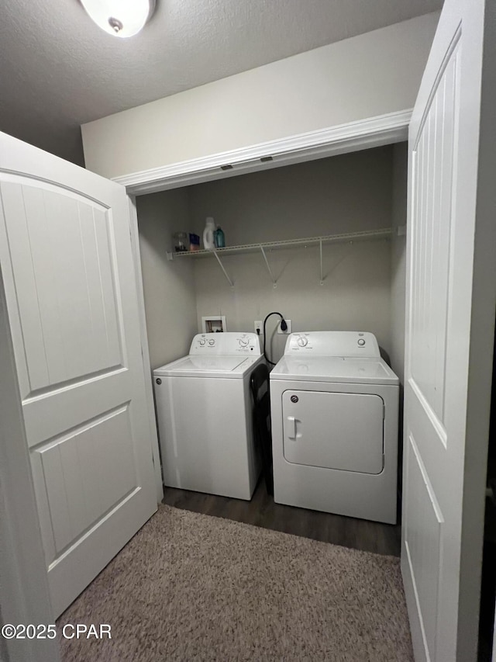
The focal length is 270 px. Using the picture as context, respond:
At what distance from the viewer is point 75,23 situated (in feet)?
3.35

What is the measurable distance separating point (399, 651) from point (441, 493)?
868 mm

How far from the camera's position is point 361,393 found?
1501 mm

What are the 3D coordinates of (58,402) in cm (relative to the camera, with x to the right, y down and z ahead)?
(-83, 31, 118)

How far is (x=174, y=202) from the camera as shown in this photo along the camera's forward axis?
7.48 feet

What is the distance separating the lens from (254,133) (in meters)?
1.31

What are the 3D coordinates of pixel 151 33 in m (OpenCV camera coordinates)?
(-0.39, -1.19, 1.08)

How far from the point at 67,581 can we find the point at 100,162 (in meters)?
2.13

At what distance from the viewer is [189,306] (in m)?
2.44

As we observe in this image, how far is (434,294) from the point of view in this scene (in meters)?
0.74

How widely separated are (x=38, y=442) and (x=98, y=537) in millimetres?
633

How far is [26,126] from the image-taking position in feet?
5.27

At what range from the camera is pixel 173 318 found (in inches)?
86.6

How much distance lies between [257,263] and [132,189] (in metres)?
1.09

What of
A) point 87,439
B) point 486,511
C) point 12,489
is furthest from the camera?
point 87,439

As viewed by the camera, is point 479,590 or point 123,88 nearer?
point 479,590

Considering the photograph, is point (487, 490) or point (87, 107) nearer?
point (487, 490)

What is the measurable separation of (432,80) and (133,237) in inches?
59.6

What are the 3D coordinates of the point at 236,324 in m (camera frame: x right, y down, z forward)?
(-0.10, -0.06, 2.46)

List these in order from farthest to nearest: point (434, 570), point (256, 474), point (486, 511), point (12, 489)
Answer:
point (256, 474) > point (434, 570) > point (486, 511) > point (12, 489)

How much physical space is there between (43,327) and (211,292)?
4.95 ft

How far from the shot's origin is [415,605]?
958 mm

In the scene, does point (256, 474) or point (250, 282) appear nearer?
point (256, 474)
